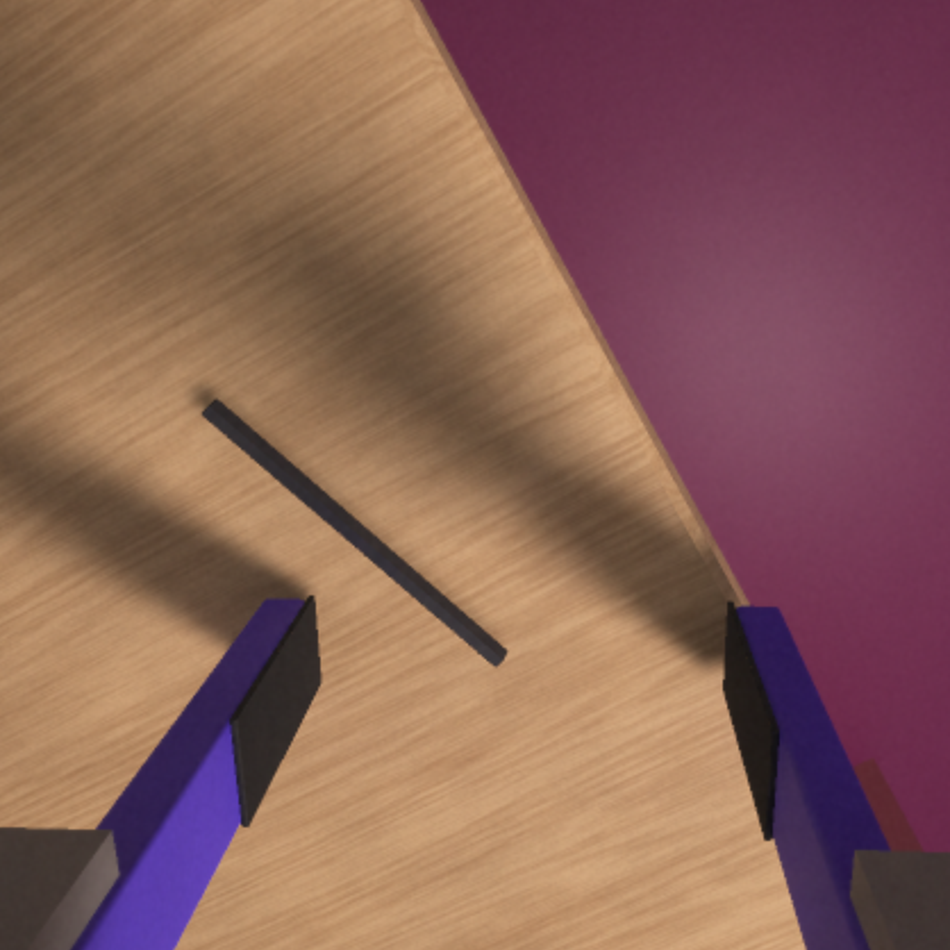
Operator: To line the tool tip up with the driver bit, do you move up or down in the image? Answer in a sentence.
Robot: The gripper should go up.
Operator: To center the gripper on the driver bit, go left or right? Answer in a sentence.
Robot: For the driver bit, it's left.
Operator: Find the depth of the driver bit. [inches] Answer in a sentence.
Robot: It's roughly 5.4 inches from the lens.
